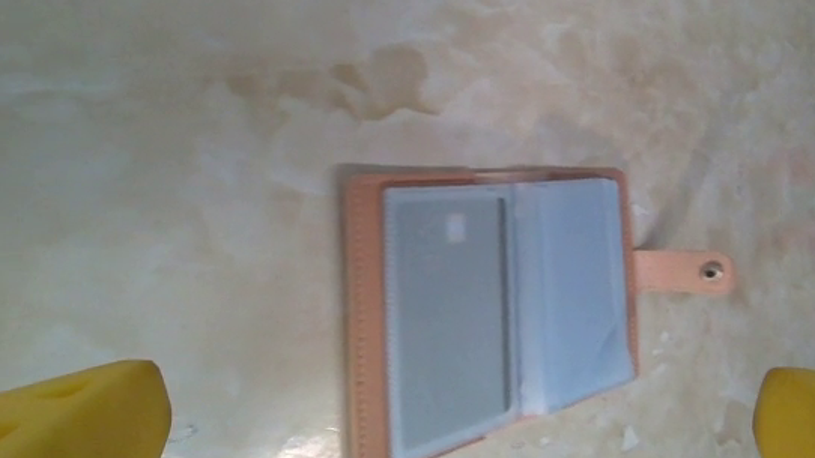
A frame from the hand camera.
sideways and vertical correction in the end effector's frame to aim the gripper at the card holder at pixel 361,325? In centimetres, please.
left by 3 cm / down by 6 cm
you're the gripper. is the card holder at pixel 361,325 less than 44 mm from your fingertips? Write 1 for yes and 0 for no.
0
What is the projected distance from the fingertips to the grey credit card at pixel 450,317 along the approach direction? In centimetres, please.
10 cm
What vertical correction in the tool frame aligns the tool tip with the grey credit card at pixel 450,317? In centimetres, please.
down by 7 cm
